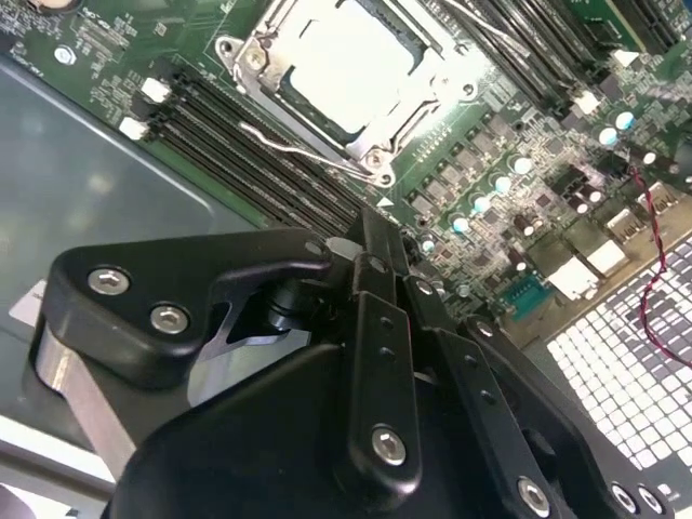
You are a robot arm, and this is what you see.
Q: Could you estimate how far the surface at (x=40, y=378) is from the camera? Round it.
A: Depth: 8 centimetres.
Q: Quick one: depth of the surface at (x=690, y=144)? Round it.
A: 21 centimetres from the camera.
Q: Compare the surface at (x=142, y=308) with the surface at (x=88, y=48): which one is closer to the camera?
A: The surface at (x=142, y=308), I think.
Q: i need the depth for the surface at (x=100, y=202)
Round it.
A: Looks like 16 centimetres.
